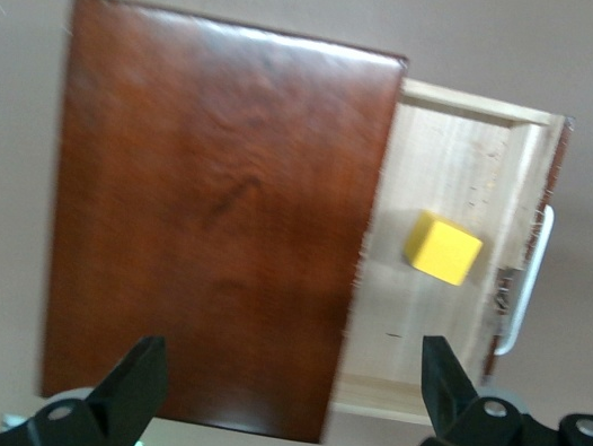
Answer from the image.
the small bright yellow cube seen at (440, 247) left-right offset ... 0.118 m to the right
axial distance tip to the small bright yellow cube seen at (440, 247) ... 0.236 m
